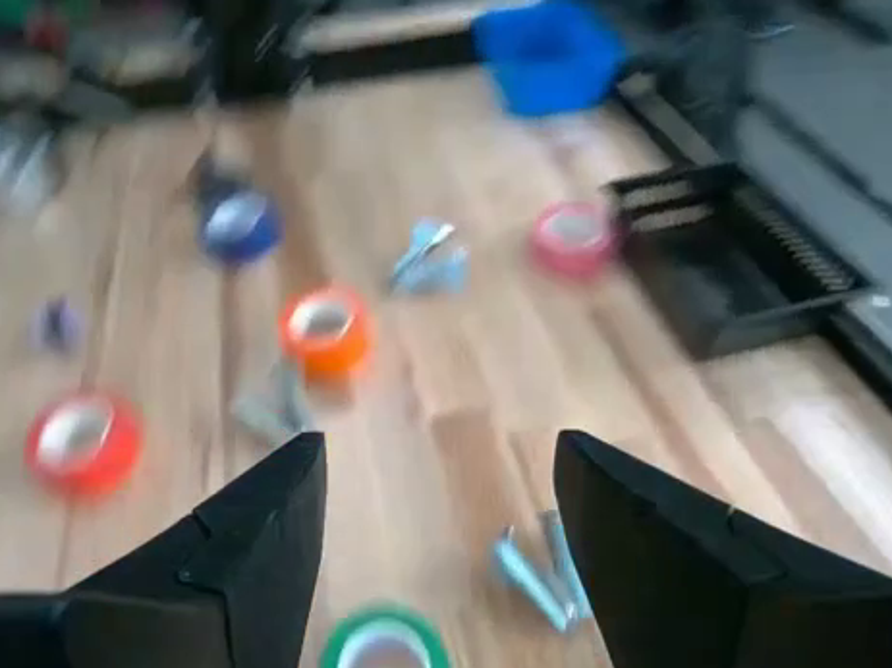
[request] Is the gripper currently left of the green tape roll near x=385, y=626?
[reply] Nope
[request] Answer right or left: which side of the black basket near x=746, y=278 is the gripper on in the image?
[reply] Left
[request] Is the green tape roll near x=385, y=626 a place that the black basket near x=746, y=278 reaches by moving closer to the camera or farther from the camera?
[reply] Closer
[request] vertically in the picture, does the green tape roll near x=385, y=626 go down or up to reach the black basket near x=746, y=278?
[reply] Up
